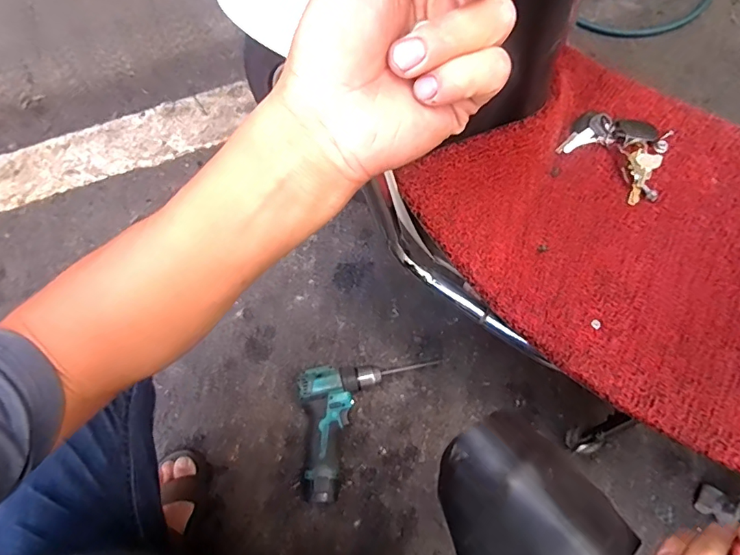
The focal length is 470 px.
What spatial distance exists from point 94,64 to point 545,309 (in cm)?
119.6

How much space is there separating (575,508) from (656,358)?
0.838ft

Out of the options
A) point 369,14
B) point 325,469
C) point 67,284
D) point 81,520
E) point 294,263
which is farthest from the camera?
point 294,263

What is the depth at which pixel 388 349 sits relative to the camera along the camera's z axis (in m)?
0.83

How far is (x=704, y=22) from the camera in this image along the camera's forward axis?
1096 mm

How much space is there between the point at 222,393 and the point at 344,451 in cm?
23.3

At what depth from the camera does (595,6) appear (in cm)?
112.4

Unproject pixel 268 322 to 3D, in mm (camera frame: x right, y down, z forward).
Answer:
(-184, 81, 855)

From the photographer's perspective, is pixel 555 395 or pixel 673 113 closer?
pixel 673 113

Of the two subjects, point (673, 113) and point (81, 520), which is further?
point (673, 113)

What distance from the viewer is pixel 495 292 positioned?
49.9 centimetres

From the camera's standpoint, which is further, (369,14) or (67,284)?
(67,284)

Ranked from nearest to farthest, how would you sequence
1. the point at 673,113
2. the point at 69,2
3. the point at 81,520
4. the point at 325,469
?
the point at 81,520 → the point at 673,113 → the point at 325,469 → the point at 69,2

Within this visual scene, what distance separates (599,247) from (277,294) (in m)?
0.56

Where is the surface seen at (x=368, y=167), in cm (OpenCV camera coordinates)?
(0.0, -5.0, 21.2)

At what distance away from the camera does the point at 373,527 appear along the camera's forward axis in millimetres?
723

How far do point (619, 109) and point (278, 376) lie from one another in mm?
667

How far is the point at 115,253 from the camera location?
268 millimetres

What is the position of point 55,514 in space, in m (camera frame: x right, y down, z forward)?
(-0.293, 0.220, 0.441)

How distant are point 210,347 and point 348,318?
0.25m

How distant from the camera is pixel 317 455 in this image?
724mm

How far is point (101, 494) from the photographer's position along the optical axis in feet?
1.54

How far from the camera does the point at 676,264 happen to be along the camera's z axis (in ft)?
1.74
